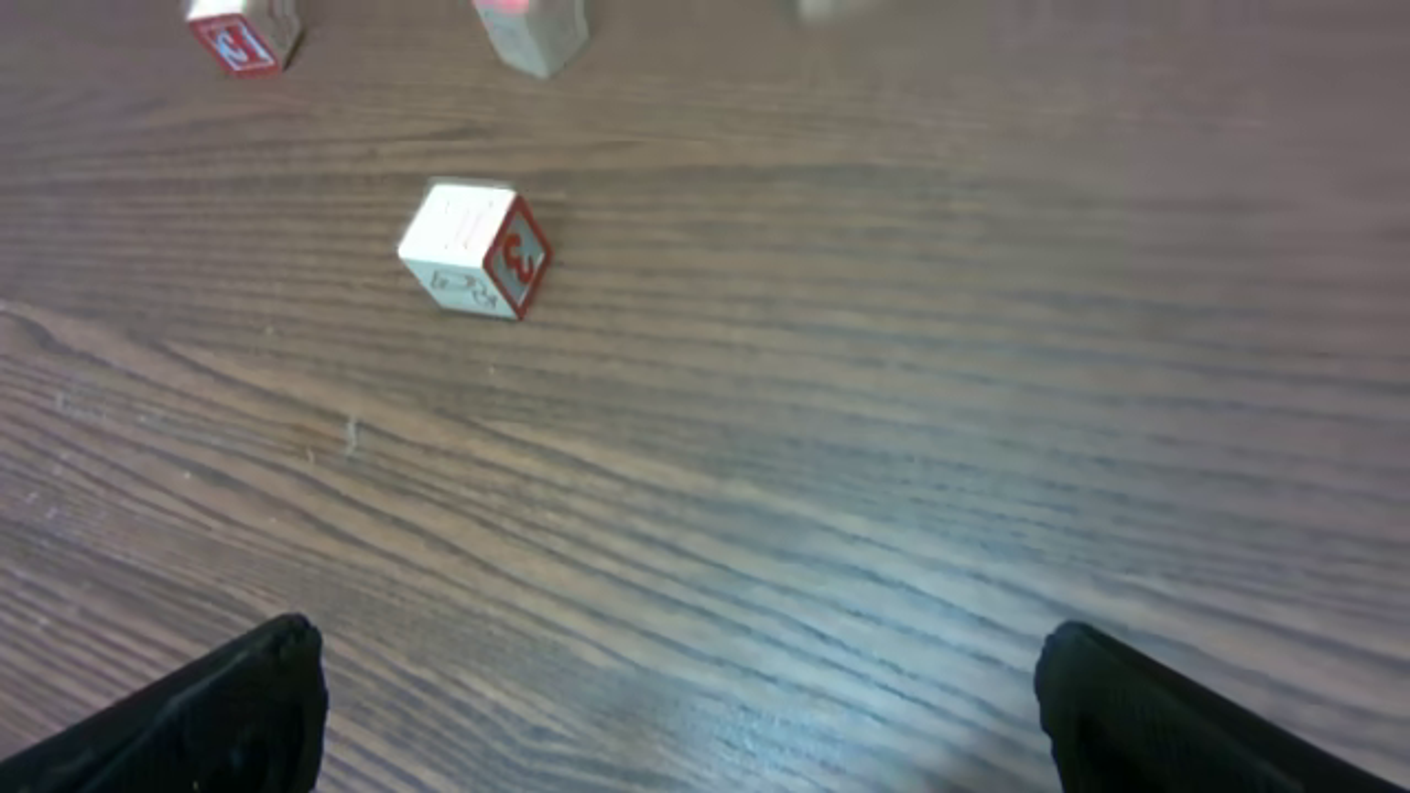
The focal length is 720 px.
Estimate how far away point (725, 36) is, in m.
0.286
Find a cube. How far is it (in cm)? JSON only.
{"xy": [476, 252], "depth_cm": 21.1}
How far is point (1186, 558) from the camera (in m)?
0.163
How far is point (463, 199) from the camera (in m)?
0.222
